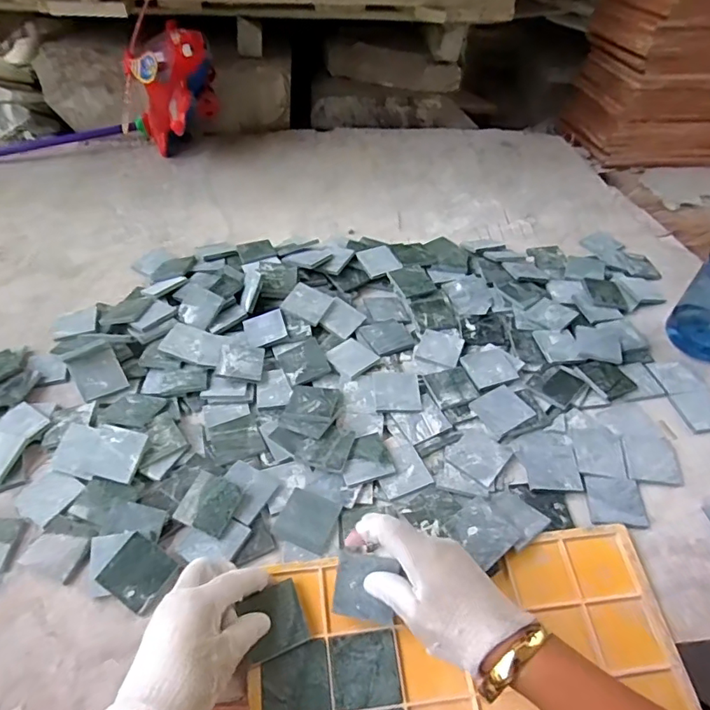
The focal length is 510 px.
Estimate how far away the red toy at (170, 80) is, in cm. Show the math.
Opposite edges: (169, 20), (169, 155)
Actual span ≈ 22.1 cm
Span in the image = 155 - 20 = 135 px
Distance = focal length × actual span / span in the image = 510 × 22.1 / 135 = 83.5 cm
